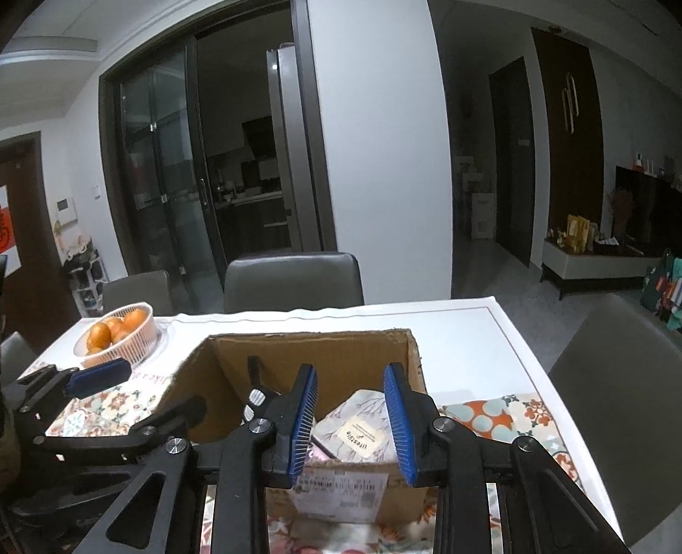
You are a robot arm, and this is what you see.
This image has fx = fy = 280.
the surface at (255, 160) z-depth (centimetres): 339.1
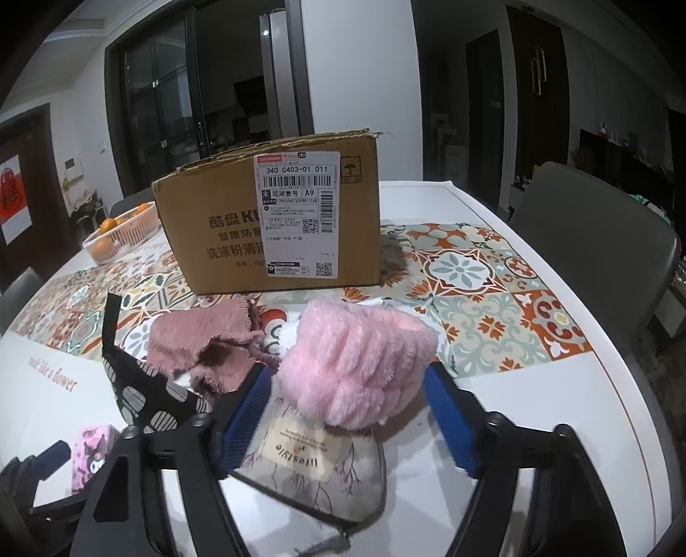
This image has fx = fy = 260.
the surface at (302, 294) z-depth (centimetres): 27.2
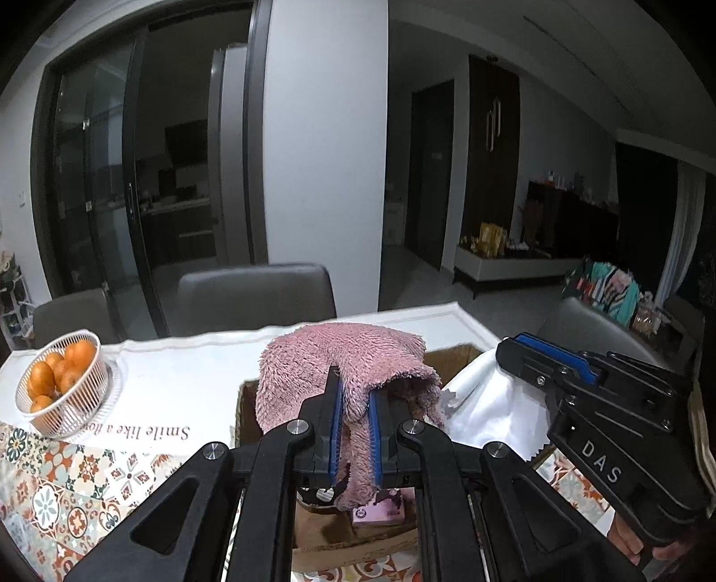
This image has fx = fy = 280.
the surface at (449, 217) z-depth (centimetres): 250.9
